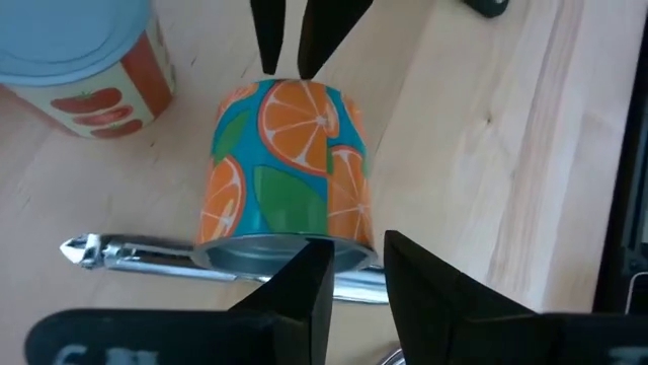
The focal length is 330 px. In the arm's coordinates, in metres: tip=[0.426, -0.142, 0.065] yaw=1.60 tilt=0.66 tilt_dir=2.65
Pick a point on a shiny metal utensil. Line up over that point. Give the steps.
Shiny metal utensil: at (125, 252)
Going straight down, the gripper lands at: (357, 243)
Offset right in the image ~ -0.079 m
Offset up in the image ~ -0.002 m
Image right, in the arm's axes = (cos(yaw), sin(yaw)) = (cos(1.60), sin(1.60)) = (-0.029, 1.000)
Image up, in the arm's axes = (-sin(yaw), cos(yaw)) = (-1.000, -0.029)
Move = offset right * image right + offset up * image up = -0.079 * (-0.029, 1.000) + (-0.002) * (-1.000, -0.029) = (0.004, -0.079) m
Goal = tip + move = (0.426, -0.142) + (0.004, -0.079) = (0.430, -0.221) m
Distance to move = sqrt(0.004**2 + (-0.079)**2) = 0.079 m
Already lined up (within 0.02 m)? 0.079 >= 0.02, so no
